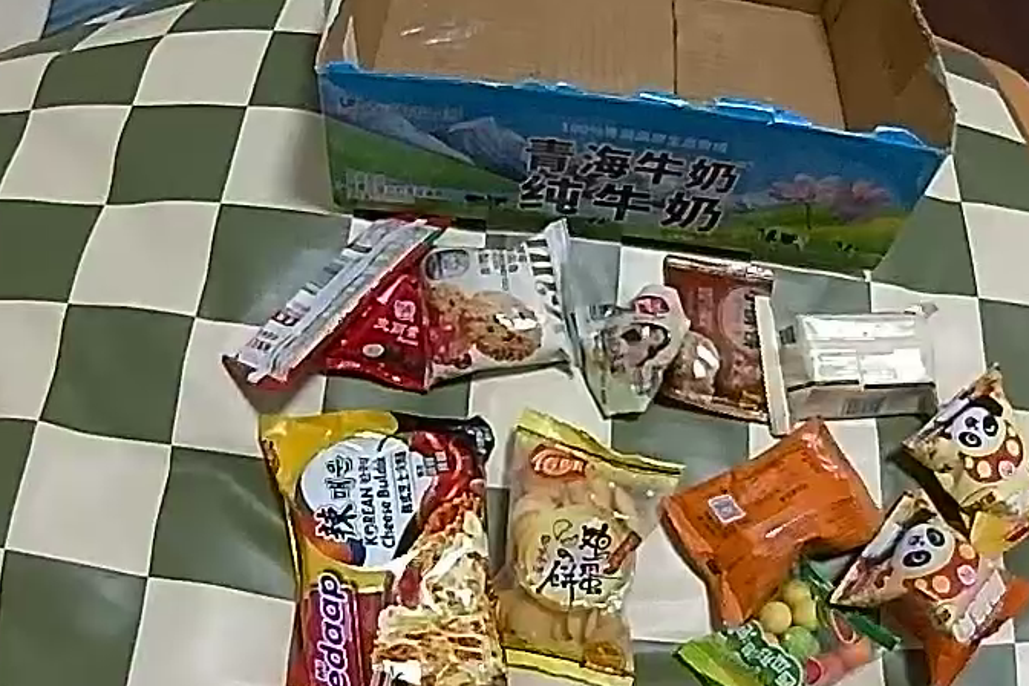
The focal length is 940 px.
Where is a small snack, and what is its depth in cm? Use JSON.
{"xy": [578, 503], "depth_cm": 45.7}
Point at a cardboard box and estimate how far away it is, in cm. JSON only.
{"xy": [620, 48], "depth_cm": 58.2}
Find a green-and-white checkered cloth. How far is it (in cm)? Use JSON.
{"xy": [25, 496], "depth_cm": 43.6}
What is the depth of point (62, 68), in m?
0.54
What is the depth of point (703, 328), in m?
0.49
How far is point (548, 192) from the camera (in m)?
0.49
